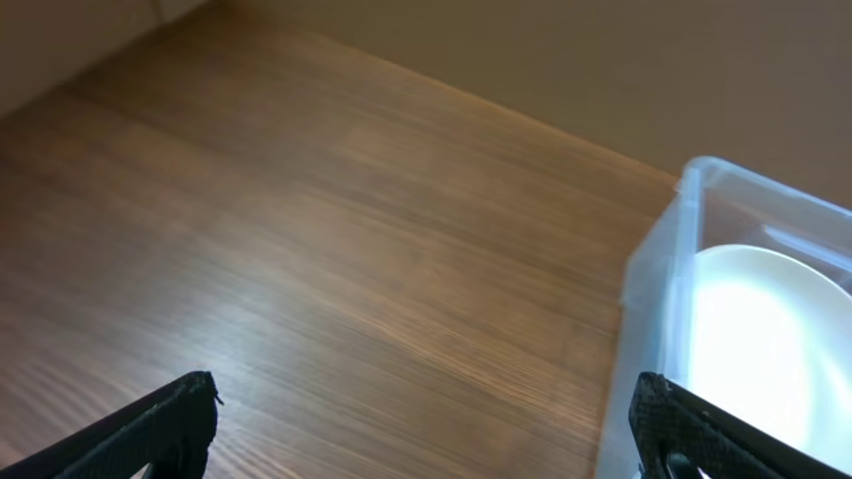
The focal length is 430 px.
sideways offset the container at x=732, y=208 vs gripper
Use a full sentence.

Taken left-right from the claw, the container is located 28.3 centimeters right.

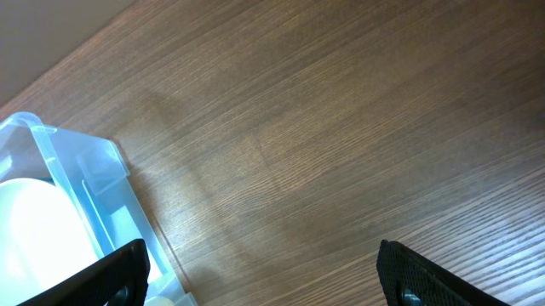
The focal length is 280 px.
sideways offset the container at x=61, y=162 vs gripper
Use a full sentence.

Taken left-right from the claw, the container is located 23.9 centimeters left.

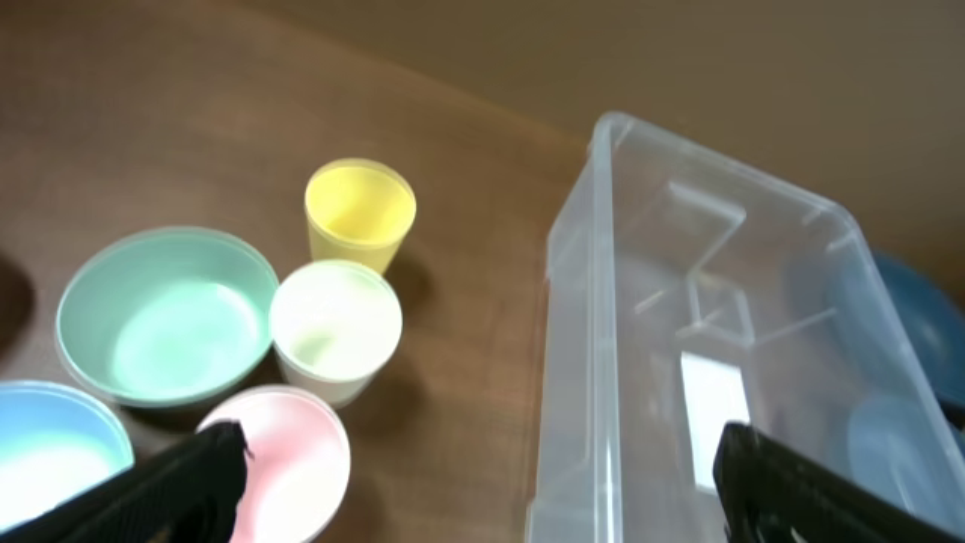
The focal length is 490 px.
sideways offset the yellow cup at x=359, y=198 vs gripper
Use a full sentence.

Taken left-right from the claw, the yellow cup at x=359, y=198 is located 9.7 centimeters left.

